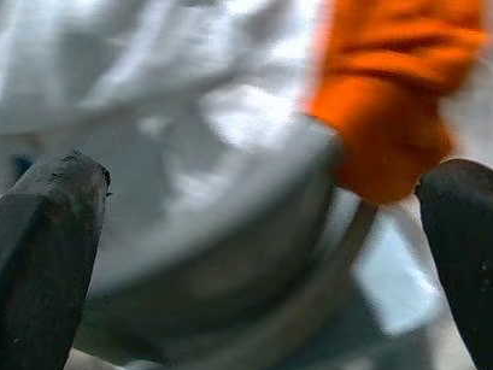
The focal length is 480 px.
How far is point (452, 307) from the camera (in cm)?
9.1
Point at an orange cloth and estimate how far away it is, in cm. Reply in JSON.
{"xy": [405, 35], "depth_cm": 16.4}
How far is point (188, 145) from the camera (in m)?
0.196
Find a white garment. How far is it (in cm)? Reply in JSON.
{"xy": [127, 23], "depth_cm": 17.6}
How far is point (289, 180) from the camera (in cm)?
14.8
